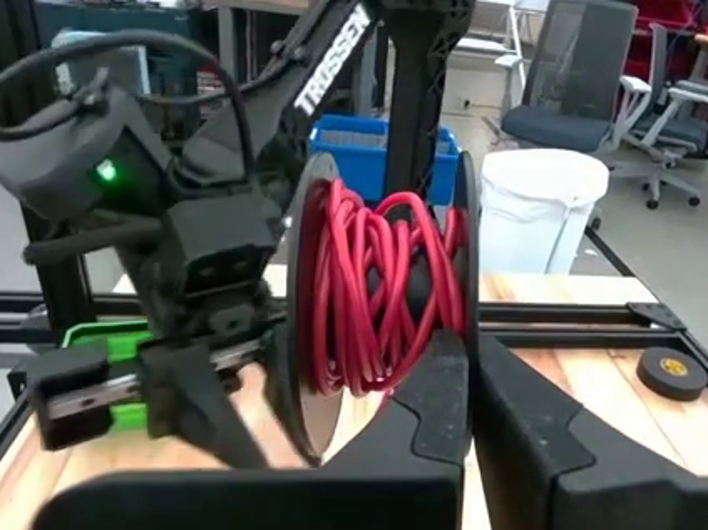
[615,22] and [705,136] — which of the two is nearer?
[615,22]

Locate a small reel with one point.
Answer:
(318, 318)

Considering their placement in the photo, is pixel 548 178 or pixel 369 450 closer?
pixel 369 450

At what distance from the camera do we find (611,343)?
65.3 centimetres

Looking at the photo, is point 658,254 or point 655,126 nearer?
point 658,254

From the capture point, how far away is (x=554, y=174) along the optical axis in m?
1.711

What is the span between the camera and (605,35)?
2.593m

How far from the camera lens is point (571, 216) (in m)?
1.724

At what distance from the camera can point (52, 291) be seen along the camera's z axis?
57.7 centimetres

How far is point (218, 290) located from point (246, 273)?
0.055 feet

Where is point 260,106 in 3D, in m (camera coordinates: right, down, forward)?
(-0.061, -0.106, 0.370)

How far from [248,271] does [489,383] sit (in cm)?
22.3

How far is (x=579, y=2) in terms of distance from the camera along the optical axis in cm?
261.6

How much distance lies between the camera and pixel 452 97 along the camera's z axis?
15.884 ft

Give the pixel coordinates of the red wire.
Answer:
[369, 295]

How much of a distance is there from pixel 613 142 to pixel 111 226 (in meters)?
2.943

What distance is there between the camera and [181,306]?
28.6 cm

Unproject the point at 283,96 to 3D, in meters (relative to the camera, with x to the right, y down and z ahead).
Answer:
(-0.047, -0.115, 0.376)

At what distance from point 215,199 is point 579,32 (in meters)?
2.912
